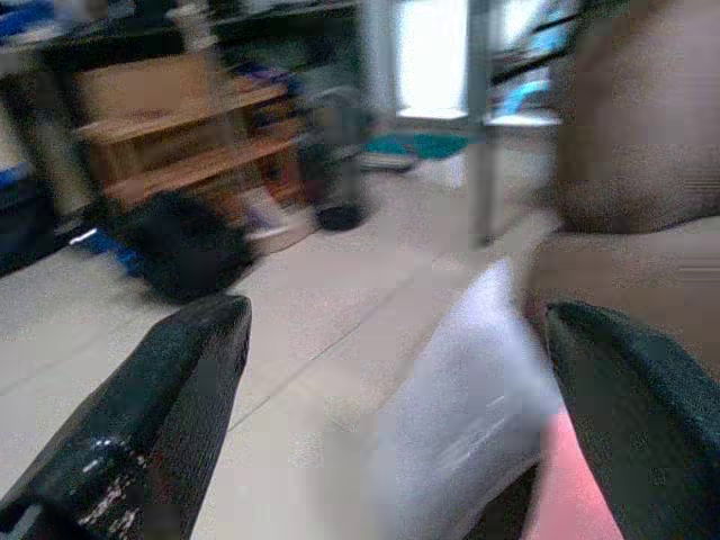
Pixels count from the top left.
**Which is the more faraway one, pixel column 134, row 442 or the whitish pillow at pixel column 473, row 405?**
whitish pillow at pixel column 473, row 405

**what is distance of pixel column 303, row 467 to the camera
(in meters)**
0.808

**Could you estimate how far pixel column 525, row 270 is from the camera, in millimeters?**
623

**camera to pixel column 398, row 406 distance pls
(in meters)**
0.625

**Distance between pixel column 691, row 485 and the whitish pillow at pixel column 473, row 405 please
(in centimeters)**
46.9

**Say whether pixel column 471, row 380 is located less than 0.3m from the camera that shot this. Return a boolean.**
false

